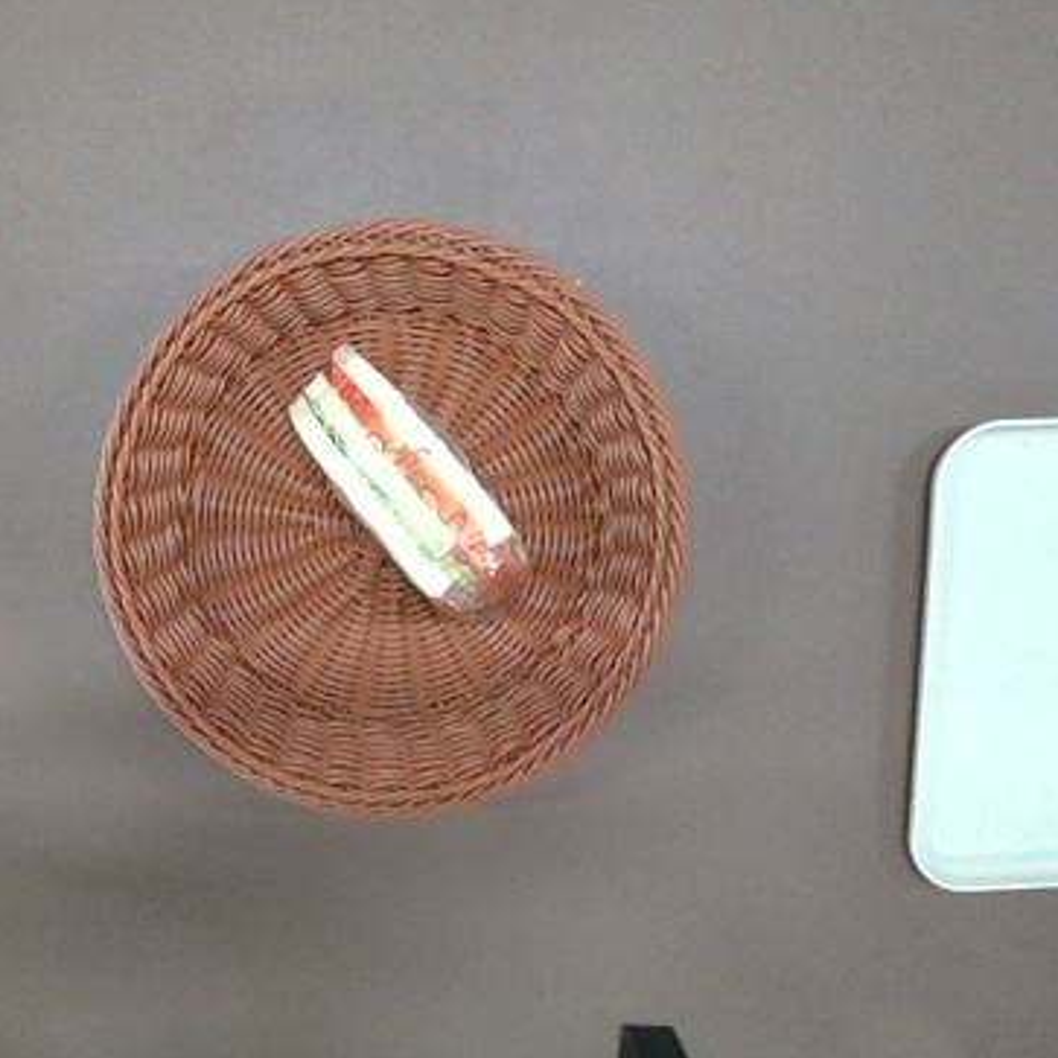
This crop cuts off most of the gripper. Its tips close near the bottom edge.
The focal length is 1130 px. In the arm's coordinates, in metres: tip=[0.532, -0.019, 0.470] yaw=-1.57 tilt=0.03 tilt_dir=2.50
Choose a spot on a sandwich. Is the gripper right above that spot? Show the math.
Sandwich: pixel (406, 485)
Going straight down, the gripper lands at: (364, 619)
Error right in the image: about 0.022 m
Error up in the image: about 0.073 m
Image right, in the arm's axes = (cos(yaw), sin(yaw)) = (cos(-1.57), sin(-1.57)) = (0.001, -1.000)
Image up, in the arm's axes = (-sin(yaw), cos(yaw)) = (1.000, 0.001)
Move = error right * image right + error up * image up = 0.022 * (0.001, -1.000) + 0.073 * (1.000, 0.001) = (0.073, -0.022) m
Target = tip + move = (0.532, -0.019) + (0.073, -0.022) = (0.605, -0.041) m
Length of the move = sqrt(0.073^2 + (-0.022)^2) = 0.076 m
Lined up (within 0.02 m)? 0.076 >= 0.02, so no
